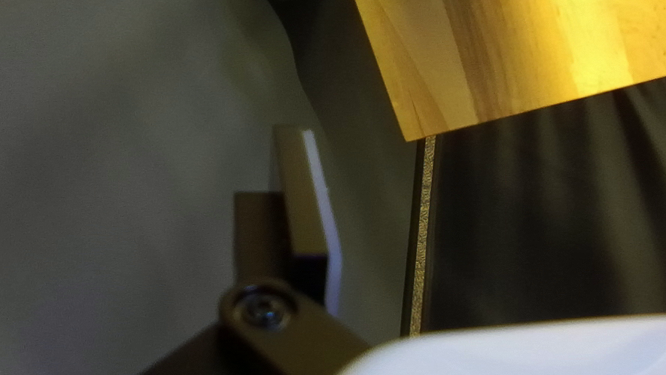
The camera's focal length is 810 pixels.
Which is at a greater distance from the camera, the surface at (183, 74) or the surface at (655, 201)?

The surface at (655, 201)

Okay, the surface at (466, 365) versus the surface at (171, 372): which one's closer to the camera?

The surface at (466, 365)

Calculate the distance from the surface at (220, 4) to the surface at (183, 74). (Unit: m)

0.095 m

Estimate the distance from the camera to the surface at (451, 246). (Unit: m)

0.679 m

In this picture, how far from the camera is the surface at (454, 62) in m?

0.598 m

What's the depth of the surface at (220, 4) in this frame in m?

0.576 m

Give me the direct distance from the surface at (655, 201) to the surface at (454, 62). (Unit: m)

0.194 m

